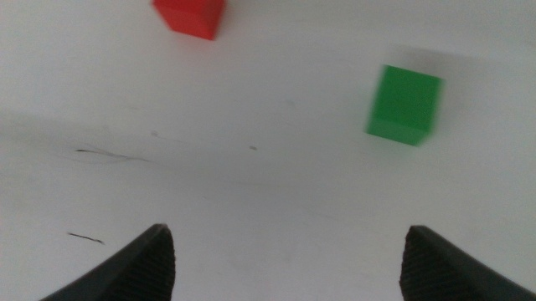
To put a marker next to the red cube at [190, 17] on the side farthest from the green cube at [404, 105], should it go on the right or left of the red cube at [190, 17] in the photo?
left
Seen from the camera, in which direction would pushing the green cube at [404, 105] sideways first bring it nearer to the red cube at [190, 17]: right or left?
left
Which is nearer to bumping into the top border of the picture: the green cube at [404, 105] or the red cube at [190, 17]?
the red cube
